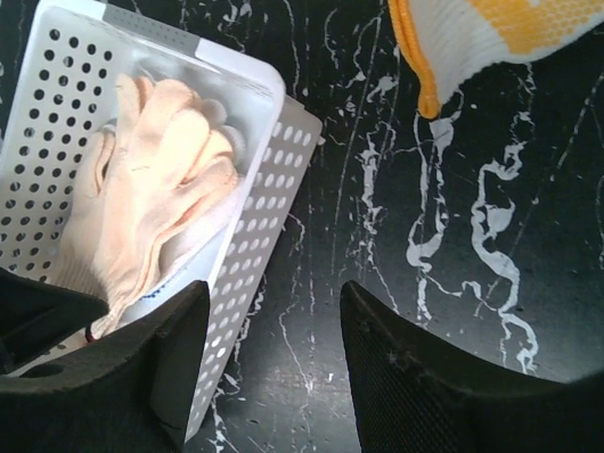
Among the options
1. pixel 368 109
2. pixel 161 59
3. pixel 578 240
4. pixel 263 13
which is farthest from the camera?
pixel 161 59

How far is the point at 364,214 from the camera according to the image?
0.301 m

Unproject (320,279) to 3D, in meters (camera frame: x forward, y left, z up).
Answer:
(0.314, -0.013, -0.037)

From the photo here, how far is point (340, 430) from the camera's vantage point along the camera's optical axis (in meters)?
0.312

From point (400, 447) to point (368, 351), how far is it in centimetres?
2.8

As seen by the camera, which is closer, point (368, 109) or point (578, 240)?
point (578, 240)

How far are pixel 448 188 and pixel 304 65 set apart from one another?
13.0cm

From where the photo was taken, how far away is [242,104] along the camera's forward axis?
1.063 ft

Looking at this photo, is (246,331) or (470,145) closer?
(470,145)

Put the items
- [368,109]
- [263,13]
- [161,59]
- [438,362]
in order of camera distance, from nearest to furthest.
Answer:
[438,362], [368,109], [263,13], [161,59]

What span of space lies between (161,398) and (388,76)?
0.257m

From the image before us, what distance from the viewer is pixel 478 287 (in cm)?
27.4

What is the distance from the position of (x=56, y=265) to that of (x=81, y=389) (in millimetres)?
362

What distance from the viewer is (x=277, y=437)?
1.089 ft

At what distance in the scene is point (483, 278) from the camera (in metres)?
0.273

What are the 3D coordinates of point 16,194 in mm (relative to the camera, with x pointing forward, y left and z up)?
(339, 224, 26)

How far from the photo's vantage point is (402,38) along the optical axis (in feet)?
0.784

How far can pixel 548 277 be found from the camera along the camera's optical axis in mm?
259

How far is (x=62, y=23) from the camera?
31.2cm

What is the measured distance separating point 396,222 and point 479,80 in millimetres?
98

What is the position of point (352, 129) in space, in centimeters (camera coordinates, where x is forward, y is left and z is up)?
(30.2, -3.4, 6.5)

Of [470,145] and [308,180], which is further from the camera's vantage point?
[308,180]

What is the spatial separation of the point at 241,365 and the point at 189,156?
16.4cm
